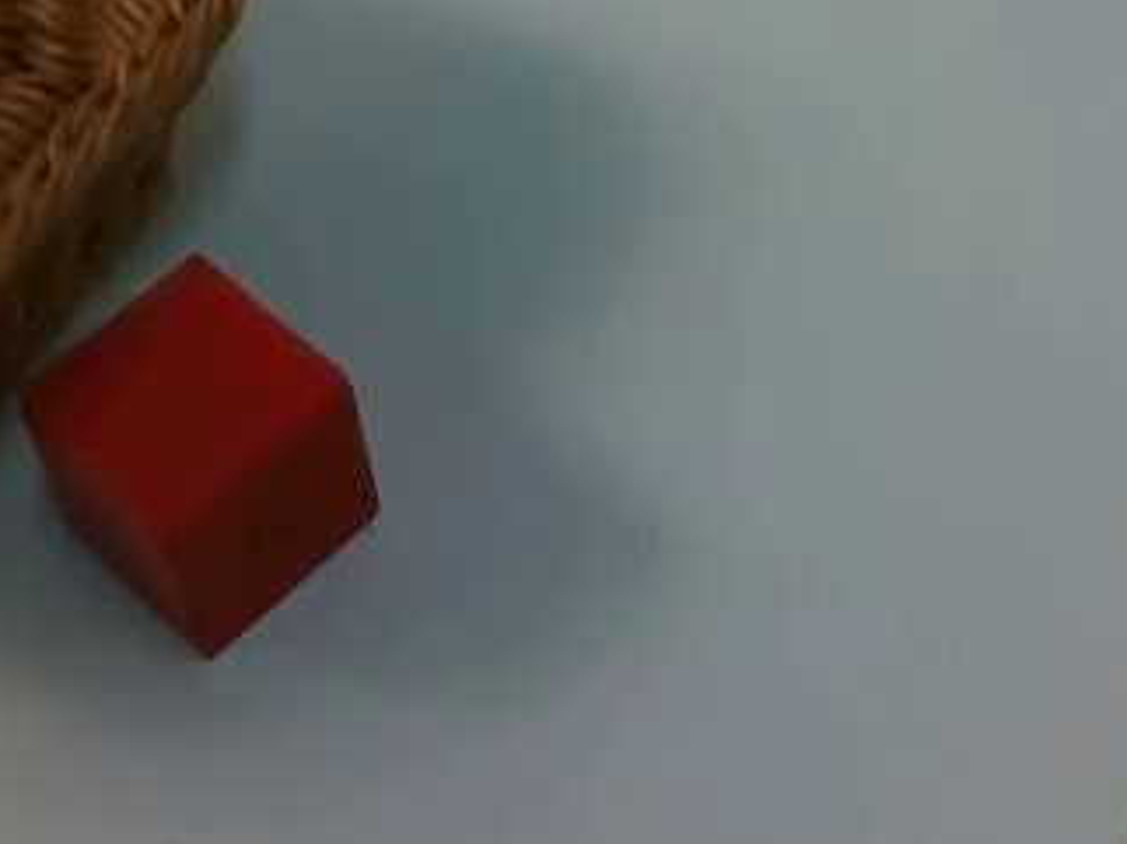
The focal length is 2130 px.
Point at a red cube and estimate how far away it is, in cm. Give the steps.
Position in the image: (194, 425)
Opposite edges: (98, 329), (314, 568)
Apparent span = sqrt((314 - 98)^2 + (568 - 329)^2) = 322 px
Physical span ≈ 6.7 cm
Distance = focal length * physical span / apparent span = 2130 * 6.7 / 322 = 44.3 cm
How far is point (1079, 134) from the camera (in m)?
0.51
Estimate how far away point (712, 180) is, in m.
0.51
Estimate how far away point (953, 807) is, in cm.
40.6
